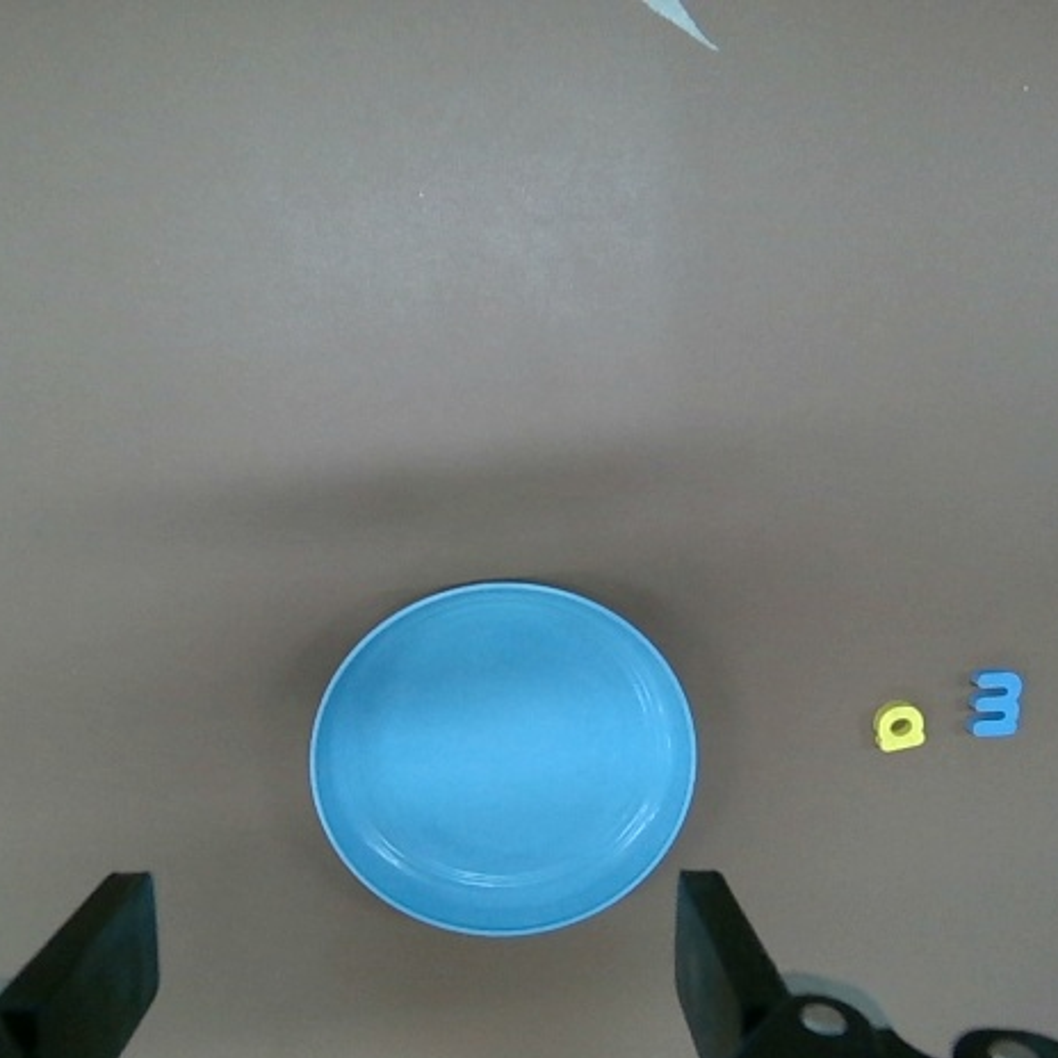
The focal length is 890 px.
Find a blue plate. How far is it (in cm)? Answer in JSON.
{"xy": [505, 739], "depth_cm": 46.9}
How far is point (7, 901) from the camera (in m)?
0.489
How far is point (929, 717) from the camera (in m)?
0.475
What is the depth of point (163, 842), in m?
0.483
